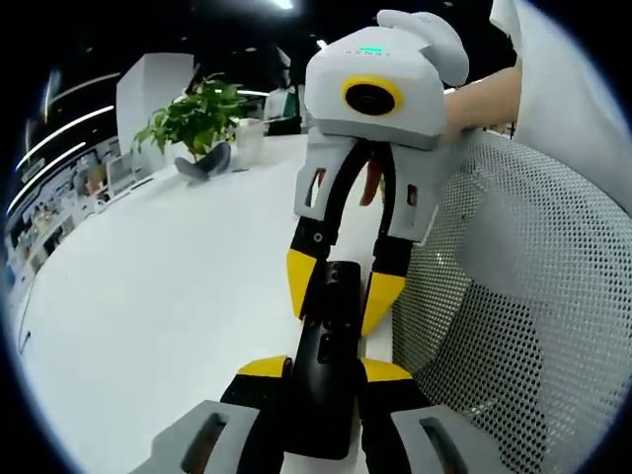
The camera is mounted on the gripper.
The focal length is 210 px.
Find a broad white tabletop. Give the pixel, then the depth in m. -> <169, 297>, 0.161 meters
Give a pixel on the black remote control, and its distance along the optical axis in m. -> <326, 364>, 0.102 meters
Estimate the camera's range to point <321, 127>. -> 0.103 meters
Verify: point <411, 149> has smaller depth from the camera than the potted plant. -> yep
